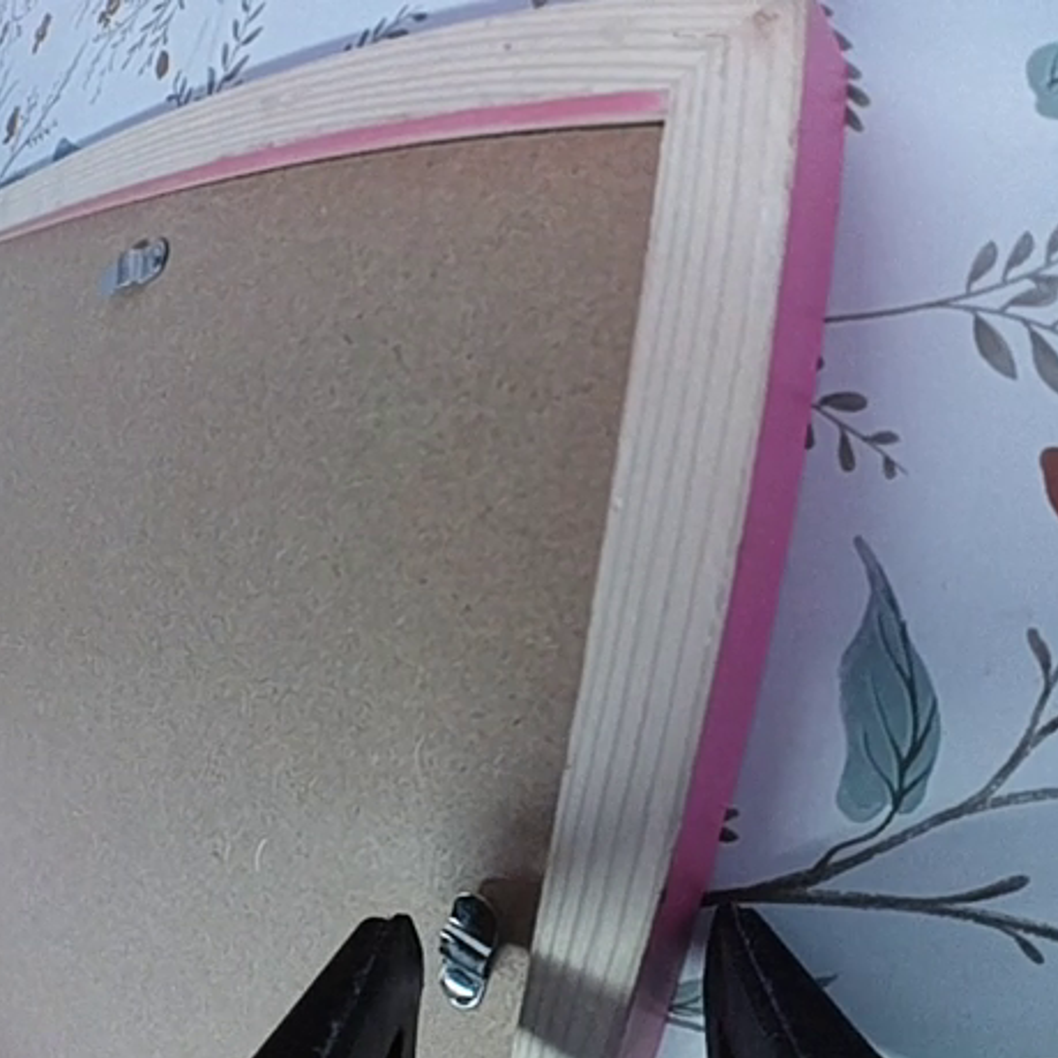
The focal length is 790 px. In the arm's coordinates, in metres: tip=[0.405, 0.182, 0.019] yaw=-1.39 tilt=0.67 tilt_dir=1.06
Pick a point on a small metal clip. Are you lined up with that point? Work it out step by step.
Small metal clip: pixel (469, 934)
Spot straight below the gripper: (558, 950)
Error right in the picture ≈ -0.016 m
Error up in the picture ≈ -0.003 m
Picture right, in the arm's axes = (cos(yaw), sin(yaw)) = (cos(-1.39), sin(-1.39)) = (0.180, -0.984)
Picture up, in the arm's axes = (-sin(yaw), cos(yaw)) = (0.984, 0.180)
Move = error right × picture right + error up × picture up = -0.016 × (0.180, -0.984) + (-0.003) × (0.984, 0.180) = (-0.006, 0.015) m
Target = tip + move = (0.405, 0.182) + (-0.006, 0.015) = (0.399, 0.197) m
Distance to move = √((-0.006)² + 0.015²) = 0.016 m
Lined up (within 0.02 m)? 0.016 < 0.02, so yes
